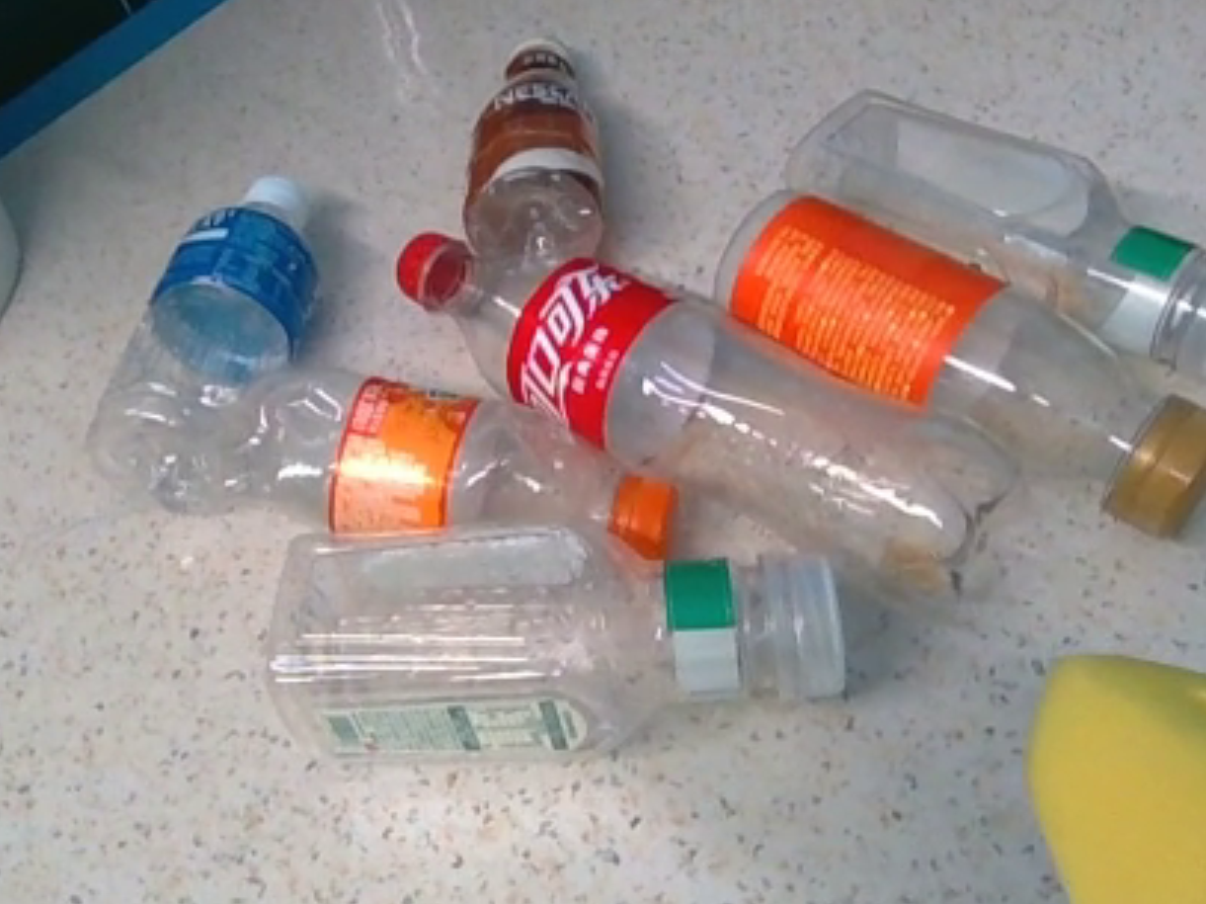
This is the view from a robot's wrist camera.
<question>Would it be a mistake to describe the orange-label bottle located at <848, 291> as being to the right of the brown bottle located at <531, 208> in this photo?
(1) yes (2) no</question>
<answer>(2)</answer>
<question>In the image, which direction should the orange-label bottle located at <848, 291> be nudged to increase its distance from the brown bottle located at <531, 208>, right or left?
(1) right (2) left</question>
<answer>(1)</answer>
